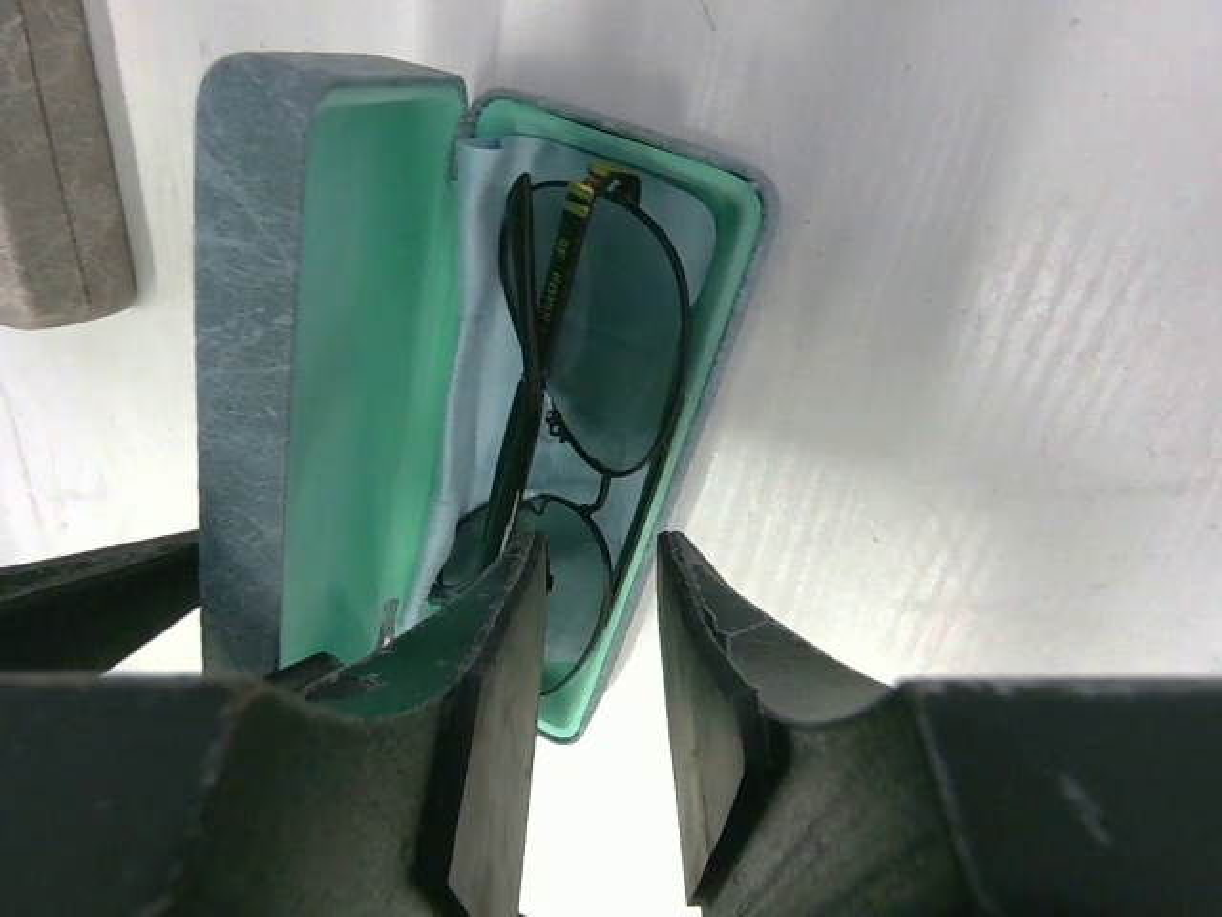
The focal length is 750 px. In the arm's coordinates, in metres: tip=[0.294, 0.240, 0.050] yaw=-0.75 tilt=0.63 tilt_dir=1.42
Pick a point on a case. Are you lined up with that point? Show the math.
Case: pixel (358, 373)
Spot straight below the gripper: (650, 489)
Offset right in the image ~ -0.052 m
Offset up in the image ~ 0.031 m
Image right, in the arm's axes = (cos(yaw), sin(yaw)) = (cos(-0.75), sin(-0.75)) = (0.732, -0.682)
Image up, in the arm's axes = (-sin(yaw), cos(yaw)) = (0.682, 0.732)
Move = offset right * image right + offset up * image up = -0.052 * (0.732, -0.682) + 0.031 * (0.682, 0.732) = (-0.017, 0.058) m
New position = tip + move = (0.294, 0.240) + (-0.017, 0.058) = (0.277, 0.298) m
Length of the move = sqrt((-0.017)**2 + 0.058**2) = 0.060 m
Lined up (within 0.02 m)? 0.060 >= 0.02, so no
